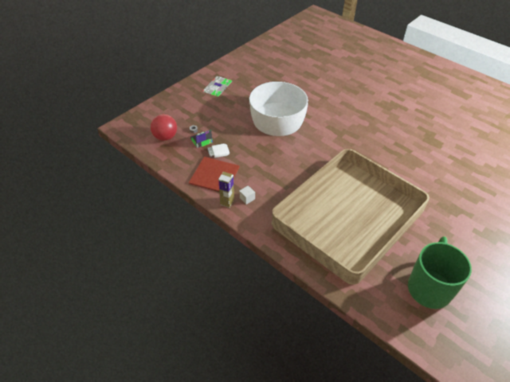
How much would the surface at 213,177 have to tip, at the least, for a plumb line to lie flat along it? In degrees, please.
about 90 deg
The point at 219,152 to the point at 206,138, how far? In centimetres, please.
about 5.5 cm
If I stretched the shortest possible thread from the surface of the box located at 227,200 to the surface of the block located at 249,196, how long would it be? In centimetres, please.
about 1.5 cm
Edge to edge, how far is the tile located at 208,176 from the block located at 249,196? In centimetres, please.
about 3.5 cm
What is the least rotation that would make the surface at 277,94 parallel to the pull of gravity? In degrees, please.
about 8 deg
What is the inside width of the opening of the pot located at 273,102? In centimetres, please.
about 14.9 cm
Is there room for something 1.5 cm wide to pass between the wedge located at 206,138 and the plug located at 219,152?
yep
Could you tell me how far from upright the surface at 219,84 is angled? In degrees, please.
about 90 deg
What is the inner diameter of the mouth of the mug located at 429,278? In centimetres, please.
about 8.7 cm
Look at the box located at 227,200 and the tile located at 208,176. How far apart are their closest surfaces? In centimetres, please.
about 1.0 cm
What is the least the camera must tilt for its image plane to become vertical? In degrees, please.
about 48 deg
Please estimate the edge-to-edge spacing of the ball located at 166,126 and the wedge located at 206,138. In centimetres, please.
about 3.7 cm
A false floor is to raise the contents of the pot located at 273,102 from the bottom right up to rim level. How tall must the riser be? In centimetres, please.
about 6.3 cm
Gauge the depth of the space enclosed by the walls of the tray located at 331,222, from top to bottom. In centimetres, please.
about 3.9 cm
